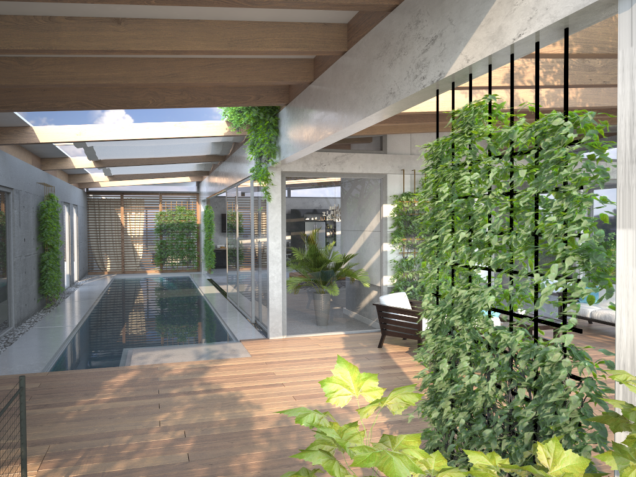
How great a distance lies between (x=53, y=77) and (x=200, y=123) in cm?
420

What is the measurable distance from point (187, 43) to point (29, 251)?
793 centimetres

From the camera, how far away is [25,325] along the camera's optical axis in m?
10.1

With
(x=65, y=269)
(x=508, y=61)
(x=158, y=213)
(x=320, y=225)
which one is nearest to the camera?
(x=508, y=61)

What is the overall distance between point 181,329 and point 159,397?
169 inches

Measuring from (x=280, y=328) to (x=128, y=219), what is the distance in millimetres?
13979

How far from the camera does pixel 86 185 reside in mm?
19105

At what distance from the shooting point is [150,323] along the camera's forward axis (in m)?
10.6

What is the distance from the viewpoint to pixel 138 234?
21.4 metres

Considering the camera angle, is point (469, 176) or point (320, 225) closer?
point (469, 176)

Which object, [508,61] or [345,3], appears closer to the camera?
[508,61]

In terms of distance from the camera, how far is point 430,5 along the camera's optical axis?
3.55 m

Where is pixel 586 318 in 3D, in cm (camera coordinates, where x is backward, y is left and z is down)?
(-909, -443, 132)

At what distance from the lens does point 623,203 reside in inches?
85.5

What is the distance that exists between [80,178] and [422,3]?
1537 centimetres

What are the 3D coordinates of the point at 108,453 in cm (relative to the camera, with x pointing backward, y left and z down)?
(-438, 167, 171)

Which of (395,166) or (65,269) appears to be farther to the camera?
(65,269)

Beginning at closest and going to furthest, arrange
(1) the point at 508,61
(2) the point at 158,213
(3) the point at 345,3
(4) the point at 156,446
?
(1) the point at 508,61 → (3) the point at 345,3 → (4) the point at 156,446 → (2) the point at 158,213

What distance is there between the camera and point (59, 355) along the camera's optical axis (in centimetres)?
805

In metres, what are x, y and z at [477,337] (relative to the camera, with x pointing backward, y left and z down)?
(-3.27, -0.95, 0.59)

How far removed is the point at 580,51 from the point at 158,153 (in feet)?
31.5

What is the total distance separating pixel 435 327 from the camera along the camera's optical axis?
3.55 metres

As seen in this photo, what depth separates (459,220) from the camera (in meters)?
3.44
